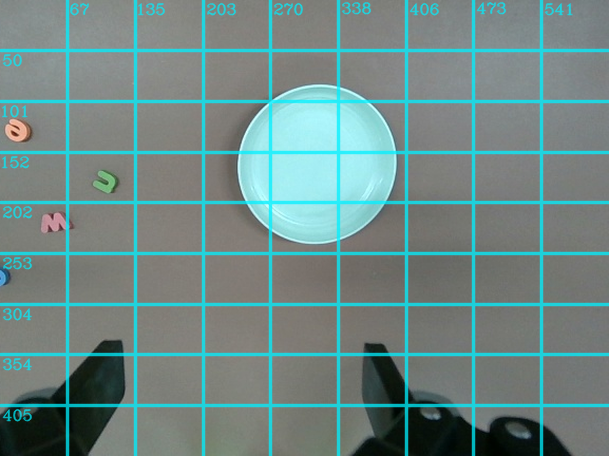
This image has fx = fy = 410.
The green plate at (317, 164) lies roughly 38.4cm from the fingertips.
